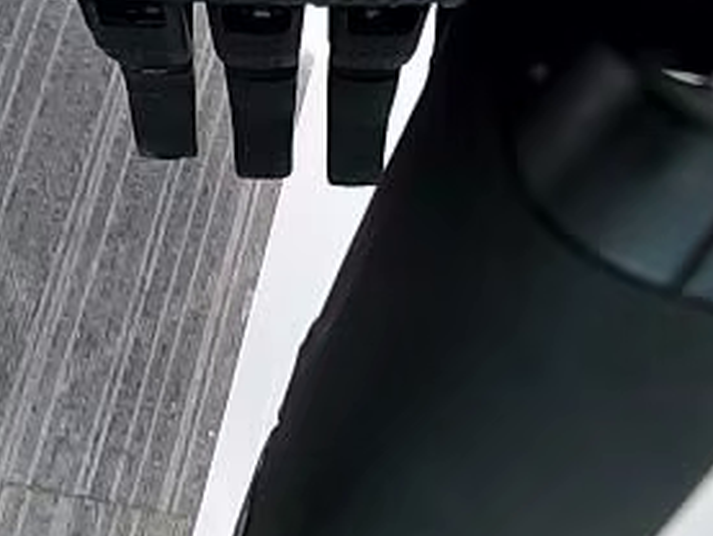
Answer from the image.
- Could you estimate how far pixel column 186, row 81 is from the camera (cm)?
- 13.8 cm.
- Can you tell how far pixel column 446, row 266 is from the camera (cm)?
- About 5.7 cm.
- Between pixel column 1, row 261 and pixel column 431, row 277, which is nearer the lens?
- The nearer one is pixel column 431, row 277.
